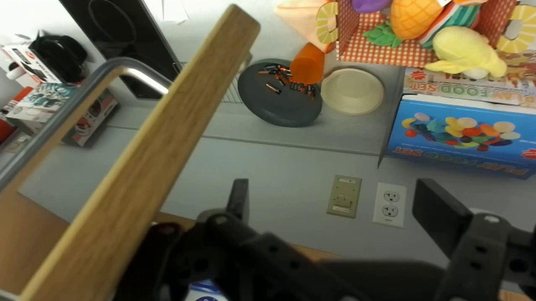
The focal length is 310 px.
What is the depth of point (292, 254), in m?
0.090
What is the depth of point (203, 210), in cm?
90.9
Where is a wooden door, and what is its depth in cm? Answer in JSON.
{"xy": [165, 142], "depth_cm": 10.3}
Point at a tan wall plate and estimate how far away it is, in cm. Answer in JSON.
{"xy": [344, 196], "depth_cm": 81.1}
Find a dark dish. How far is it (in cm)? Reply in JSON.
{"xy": [278, 113], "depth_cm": 97.8}
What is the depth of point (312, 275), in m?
0.080
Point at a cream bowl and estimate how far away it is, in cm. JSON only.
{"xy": [353, 92], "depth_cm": 82.2}
